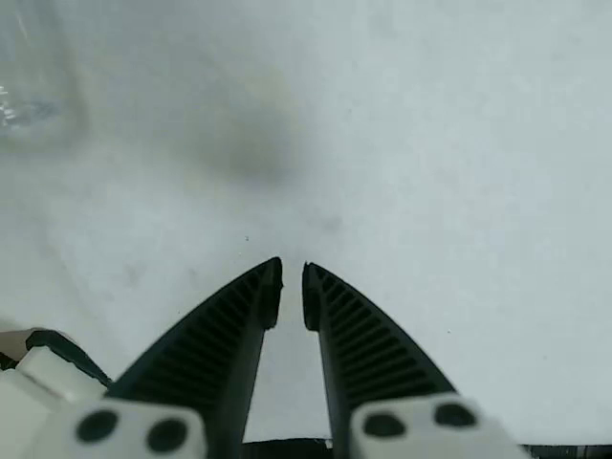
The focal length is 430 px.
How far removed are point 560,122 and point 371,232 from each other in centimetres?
7.0

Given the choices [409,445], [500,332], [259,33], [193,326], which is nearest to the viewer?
[409,445]

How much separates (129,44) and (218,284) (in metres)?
0.097

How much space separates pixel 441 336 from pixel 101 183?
0.493 feet

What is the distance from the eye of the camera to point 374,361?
0.309 ft

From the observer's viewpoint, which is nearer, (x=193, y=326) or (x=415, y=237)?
(x=193, y=326)

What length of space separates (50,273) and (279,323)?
108 mm

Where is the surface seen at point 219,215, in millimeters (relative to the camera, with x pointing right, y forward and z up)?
(-37, 168, 6)

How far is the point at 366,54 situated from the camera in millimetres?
131

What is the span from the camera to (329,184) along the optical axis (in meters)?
0.154

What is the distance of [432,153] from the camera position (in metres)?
0.143

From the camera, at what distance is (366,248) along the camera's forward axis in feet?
0.543

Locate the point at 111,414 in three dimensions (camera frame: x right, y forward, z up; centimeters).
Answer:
(-3.4, 7.3, -3.1)

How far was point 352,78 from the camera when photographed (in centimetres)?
13.5

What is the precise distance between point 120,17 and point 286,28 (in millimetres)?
54

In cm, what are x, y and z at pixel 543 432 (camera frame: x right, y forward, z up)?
(10.7, 20.0, -9.4)

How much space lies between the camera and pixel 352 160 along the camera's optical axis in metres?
0.149

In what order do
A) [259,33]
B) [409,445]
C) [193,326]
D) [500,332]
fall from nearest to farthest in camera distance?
[409,445] → [193,326] → [259,33] → [500,332]

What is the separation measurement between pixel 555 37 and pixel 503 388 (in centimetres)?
14.3

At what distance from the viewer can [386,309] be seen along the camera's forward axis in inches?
7.02

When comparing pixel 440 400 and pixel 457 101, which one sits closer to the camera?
pixel 440 400

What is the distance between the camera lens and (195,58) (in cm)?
13.9

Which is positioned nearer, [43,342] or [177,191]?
[177,191]
